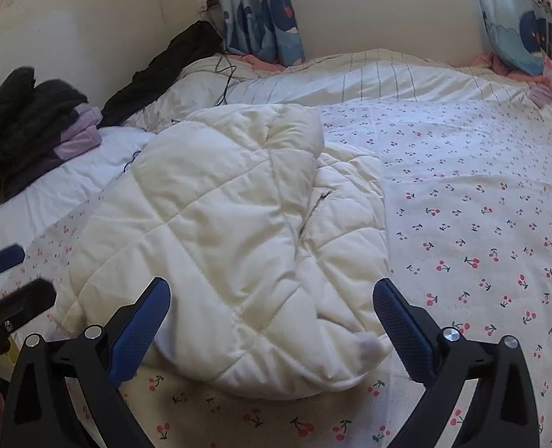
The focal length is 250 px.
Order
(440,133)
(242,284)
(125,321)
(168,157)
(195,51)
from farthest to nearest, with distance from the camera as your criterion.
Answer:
(195,51), (440,133), (168,157), (242,284), (125,321)

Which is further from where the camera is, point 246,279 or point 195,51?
point 195,51

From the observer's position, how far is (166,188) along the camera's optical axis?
7.42 inches

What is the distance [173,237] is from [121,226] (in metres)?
0.049

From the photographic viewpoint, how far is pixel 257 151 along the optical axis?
0.737 feet

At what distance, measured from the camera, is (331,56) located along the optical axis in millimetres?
819

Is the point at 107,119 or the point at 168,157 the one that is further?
the point at 107,119

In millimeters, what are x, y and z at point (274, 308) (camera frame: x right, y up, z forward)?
(-1, -49, 140)

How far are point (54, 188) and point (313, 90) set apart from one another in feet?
2.417

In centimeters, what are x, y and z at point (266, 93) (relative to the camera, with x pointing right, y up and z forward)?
(-2.8, 40.7, 71.1)

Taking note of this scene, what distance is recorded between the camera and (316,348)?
0.127m

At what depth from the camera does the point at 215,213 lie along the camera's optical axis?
0.174 metres

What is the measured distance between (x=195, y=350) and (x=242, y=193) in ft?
0.385

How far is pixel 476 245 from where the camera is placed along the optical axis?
21.6 cm

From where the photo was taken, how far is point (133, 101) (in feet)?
2.314

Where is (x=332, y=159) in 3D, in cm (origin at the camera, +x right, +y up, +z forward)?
(6.9, 7.8, 29.6)

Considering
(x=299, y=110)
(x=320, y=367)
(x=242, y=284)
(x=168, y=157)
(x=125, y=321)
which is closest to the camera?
(x=125, y=321)

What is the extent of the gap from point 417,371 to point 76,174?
2.179 ft

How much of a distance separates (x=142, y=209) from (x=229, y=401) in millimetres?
170

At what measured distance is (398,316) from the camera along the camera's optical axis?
0.087m

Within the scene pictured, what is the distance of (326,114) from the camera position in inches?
22.05

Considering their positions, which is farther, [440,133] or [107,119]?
[107,119]

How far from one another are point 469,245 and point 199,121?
13.62 inches
